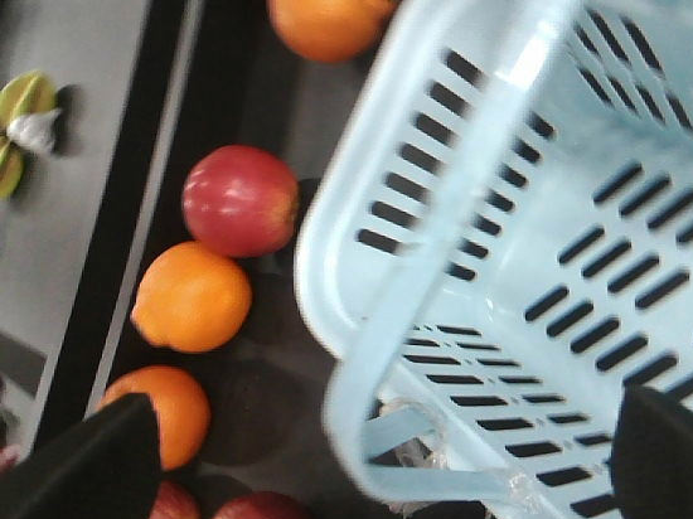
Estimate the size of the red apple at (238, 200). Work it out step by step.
Physical size ≈ 8.9 cm
Opposite edges: (183, 200), (297, 200)
Size in pixels = 297 - 183 = 114 px
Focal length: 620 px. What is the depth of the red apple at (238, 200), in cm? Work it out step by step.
Distance = focal length × physical size / size in pixels = 620 × 8.9 / 114 = 48.4 cm
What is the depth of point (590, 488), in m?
0.252
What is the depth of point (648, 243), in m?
0.346
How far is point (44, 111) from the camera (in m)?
0.896
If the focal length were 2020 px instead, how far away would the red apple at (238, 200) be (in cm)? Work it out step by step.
Distance = focal length × physical size / size in pixels = 2020 × 8.9 / 114 = 157.7 cm
